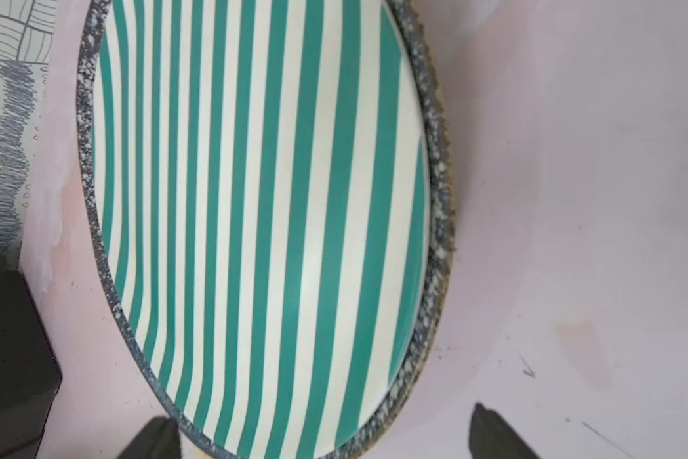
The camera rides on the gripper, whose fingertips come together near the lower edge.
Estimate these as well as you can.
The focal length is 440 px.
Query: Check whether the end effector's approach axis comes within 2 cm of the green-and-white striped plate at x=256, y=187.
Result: no
